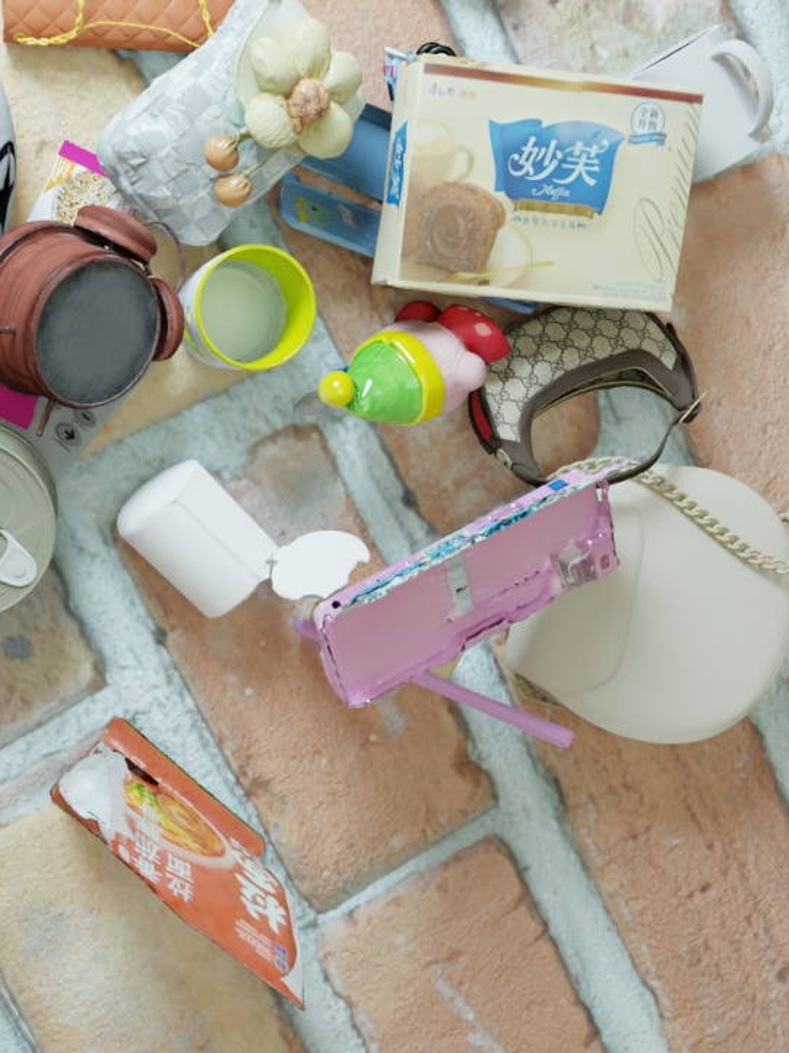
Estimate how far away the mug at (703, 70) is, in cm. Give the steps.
Edge pixels: (679, 43), (748, 157)
Real span across the view ≈ 9.8 cm
Apparent span = √((748 - 679)² + (157 - 43)²) = 133 px
Focal length ≈ 1340 px
Depth = focal length × real span / apparent span = 1340 × 9.8 / 133 = 98.7 cm
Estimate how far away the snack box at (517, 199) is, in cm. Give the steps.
Edge pixels: (387, 163), (689, 203)
Real span across the view ≈ 21.0 cm
Apparent span = √((689 - 387)² + (203 - 163)²) = 305 px
Depth = focal length × real span / apparent span = 1340 × 21.0 / 305 = 92.3 cm
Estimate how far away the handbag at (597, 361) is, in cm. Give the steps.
Edge pixels: (473, 430), (683, 344)
Real span across the view ≈ 16.7 cm
Apparent span = √((683 - 473)² + (430 - 344)²) = 227 px
Depth = focal length × real span / apparent span = 1340 × 16.7 / 227 = 98.6 cm
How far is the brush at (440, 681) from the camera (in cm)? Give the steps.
Edge pixels: (293, 621), (567, 747)
Real span across the view ≈ 22.4 cm
Apparent span = √((567 - 293)² + (747 - 621)²) = 302 px
Depth = focal length × real span / apparent span = 1340 × 22.4 / 302 = 99.4 cm
